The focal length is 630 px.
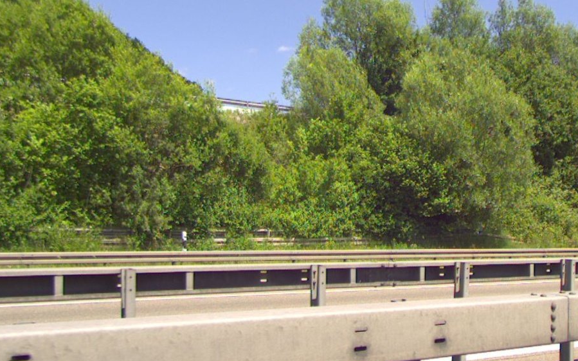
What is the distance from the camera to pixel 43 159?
2219cm

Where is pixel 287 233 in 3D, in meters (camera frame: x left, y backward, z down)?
(0.02, -25.34, 2.04)

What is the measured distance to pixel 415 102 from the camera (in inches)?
1238

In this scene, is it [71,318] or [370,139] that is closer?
[71,318]

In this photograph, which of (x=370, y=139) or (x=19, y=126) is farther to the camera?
(x=370, y=139)

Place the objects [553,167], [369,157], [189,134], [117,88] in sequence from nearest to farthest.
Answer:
[117,88] < [189,134] < [369,157] < [553,167]

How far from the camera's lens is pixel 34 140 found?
2085 cm

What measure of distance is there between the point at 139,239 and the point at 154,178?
209 centimetres

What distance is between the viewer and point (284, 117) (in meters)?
33.0

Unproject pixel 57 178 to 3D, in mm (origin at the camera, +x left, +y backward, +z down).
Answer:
(7620, -21511, -55)

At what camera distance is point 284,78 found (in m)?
33.3

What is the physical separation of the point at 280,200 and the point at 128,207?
6201 millimetres

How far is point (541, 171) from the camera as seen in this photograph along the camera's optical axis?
122 ft

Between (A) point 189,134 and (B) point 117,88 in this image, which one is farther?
(A) point 189,134

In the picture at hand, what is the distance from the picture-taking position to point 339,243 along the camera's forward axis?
84.8ft

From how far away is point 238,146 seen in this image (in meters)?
24.6

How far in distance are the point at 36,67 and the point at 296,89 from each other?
15903mm

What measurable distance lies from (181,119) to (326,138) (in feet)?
26.0

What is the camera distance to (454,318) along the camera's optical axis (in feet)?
16.6

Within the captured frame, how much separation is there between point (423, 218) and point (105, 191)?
572 inches

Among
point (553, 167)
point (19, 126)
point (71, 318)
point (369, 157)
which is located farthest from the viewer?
point (553, 167)

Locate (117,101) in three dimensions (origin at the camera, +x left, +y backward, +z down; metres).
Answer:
(5.98, -22.96, -2.64)

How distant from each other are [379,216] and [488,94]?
282 inches
